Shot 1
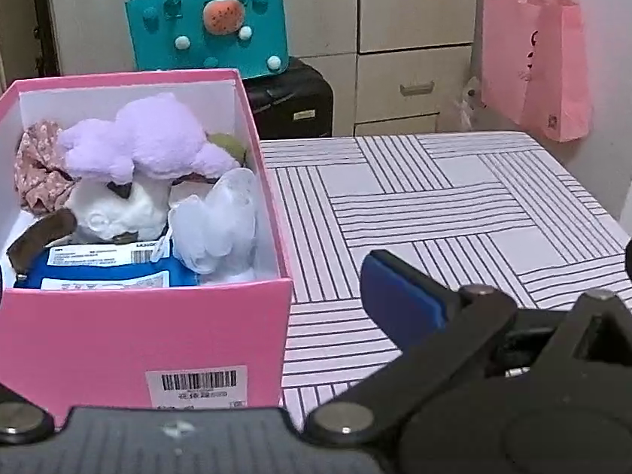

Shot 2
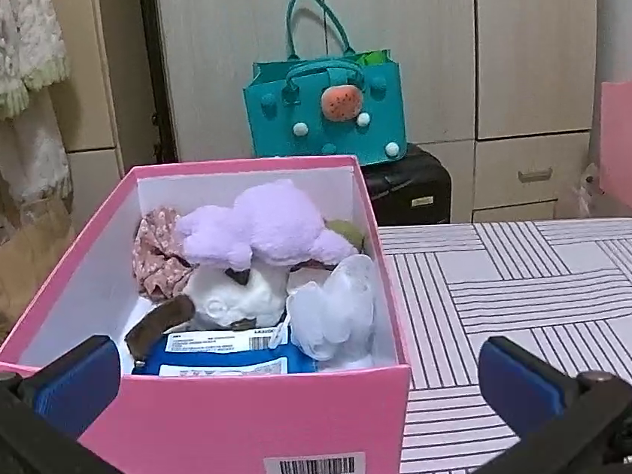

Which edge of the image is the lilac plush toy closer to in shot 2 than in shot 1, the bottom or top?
bottom
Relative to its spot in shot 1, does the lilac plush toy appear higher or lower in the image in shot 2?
lower
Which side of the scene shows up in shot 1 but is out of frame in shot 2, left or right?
right
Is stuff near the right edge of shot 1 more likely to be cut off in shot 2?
yes
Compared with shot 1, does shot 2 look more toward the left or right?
left
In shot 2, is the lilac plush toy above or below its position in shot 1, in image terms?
below
